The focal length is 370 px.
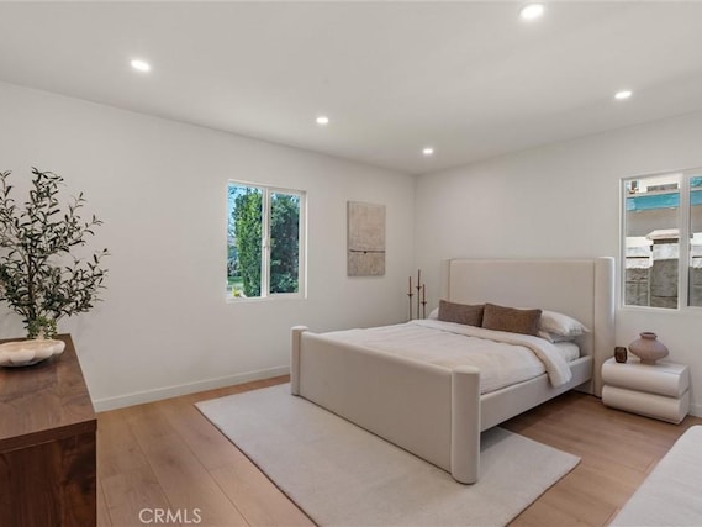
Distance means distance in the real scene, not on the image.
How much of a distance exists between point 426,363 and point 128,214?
287 centimetres

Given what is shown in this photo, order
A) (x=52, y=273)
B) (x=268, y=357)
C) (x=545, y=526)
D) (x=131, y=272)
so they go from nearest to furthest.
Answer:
(x=545, y=526), (x=52, y=273), (x=131, y=272), (x=268, y=357)

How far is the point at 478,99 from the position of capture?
2989 mm

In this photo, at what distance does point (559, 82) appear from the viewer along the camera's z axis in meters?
2.66

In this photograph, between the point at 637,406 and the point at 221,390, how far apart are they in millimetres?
3799

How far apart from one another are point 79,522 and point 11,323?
2.61 m

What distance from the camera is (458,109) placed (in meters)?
3.20

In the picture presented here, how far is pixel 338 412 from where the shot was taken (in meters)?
3.14

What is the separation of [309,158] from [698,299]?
164 inches

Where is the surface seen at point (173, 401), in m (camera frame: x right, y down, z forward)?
(-1.64, 1.28, 3.53)

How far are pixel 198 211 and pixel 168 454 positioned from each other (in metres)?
2.19

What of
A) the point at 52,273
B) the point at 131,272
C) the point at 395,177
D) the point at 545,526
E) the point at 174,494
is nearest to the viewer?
the point at 545,526

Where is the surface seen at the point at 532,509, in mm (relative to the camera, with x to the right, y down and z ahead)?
(963, 1301, 1932)

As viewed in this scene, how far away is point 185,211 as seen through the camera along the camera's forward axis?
371cm

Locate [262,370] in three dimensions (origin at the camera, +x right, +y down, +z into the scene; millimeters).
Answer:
(-979, 1190, 4182)

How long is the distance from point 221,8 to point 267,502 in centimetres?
266

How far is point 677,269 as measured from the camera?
10.7ft

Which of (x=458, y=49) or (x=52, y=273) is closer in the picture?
(x=458, y=49)

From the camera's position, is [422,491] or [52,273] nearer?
[422,491]

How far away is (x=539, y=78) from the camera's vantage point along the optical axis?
8.58 ft

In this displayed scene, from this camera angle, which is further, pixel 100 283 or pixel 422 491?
pixel 100 283

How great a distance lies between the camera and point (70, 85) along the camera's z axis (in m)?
2.94

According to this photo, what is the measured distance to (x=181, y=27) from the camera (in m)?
2.17
